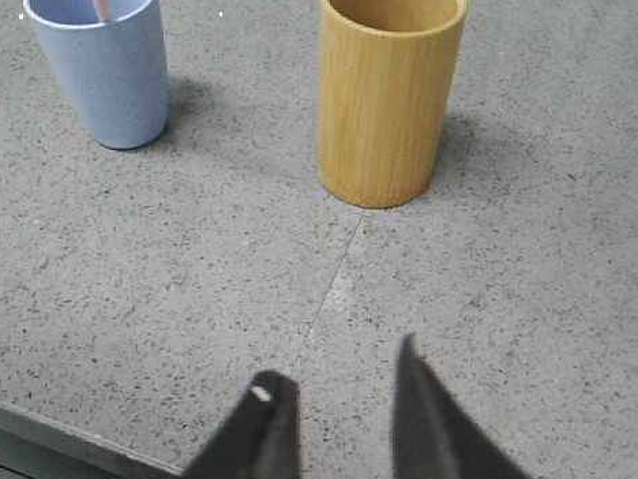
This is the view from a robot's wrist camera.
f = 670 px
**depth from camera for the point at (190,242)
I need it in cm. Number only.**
42.0

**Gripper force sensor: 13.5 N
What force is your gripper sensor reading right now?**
My gripper force sensor reads 13.5 N.

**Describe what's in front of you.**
A light blue cup with something thin and pinkish in it and a yellowish-brown cup stand on a speckled grey surface, with dark, blurry gripper fingers at the bottom of the view.

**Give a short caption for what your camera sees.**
Two cups on a speckled grey surface

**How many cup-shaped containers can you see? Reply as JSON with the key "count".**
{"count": 2}

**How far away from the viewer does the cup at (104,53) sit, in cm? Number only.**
40.2

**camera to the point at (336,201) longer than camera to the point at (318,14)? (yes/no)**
No

